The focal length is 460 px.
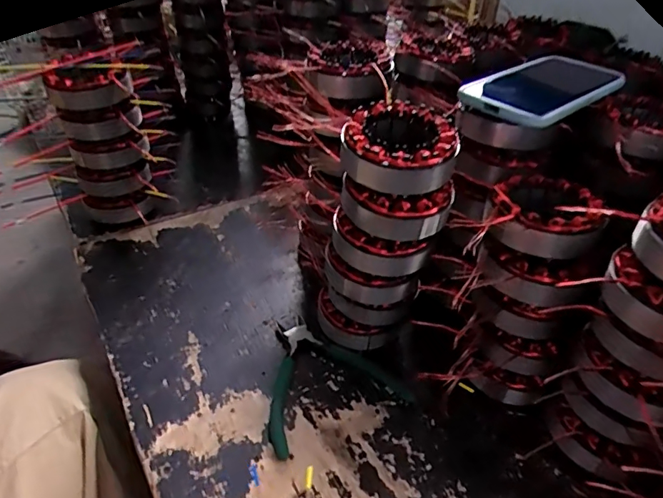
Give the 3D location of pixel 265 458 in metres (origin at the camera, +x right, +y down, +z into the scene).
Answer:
(-0.054, 0.171, 0.380)

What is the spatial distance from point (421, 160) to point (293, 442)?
254mm

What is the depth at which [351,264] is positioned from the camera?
39.4 centimetres

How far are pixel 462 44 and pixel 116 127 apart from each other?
1.357 ft

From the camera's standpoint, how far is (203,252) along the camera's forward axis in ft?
1.905

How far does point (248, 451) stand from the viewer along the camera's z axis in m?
0.383

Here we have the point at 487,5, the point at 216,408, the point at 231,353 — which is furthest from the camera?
the point at 487,5

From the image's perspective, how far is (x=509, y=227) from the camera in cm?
35.2

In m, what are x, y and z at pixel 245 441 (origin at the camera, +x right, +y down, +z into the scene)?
(-0.072, 0.161, 0.389)

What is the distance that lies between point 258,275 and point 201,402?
18.6cm

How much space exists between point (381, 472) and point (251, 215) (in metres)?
0.383

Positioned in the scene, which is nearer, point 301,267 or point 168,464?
point 168,464

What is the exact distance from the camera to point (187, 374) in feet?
1.430

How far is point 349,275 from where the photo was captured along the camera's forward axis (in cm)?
40.2

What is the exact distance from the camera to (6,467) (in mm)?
377

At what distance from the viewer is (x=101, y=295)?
0.517 m

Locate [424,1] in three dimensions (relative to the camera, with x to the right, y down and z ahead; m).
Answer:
(0.235, -0.629, 1.180)

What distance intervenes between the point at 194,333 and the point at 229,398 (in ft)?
0.291

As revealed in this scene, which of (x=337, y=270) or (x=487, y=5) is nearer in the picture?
(x=337, y=270)

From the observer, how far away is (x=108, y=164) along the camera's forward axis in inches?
22.59

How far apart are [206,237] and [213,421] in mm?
262

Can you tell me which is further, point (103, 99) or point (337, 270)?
point (103, 99)

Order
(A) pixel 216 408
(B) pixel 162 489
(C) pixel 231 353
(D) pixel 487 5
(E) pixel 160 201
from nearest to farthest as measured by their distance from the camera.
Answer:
(B) pixel 162 489 < (A) pixel 216 408 < (C) pixel 231 353 < (E) pixel 160 201 < (D) pixel 487 5
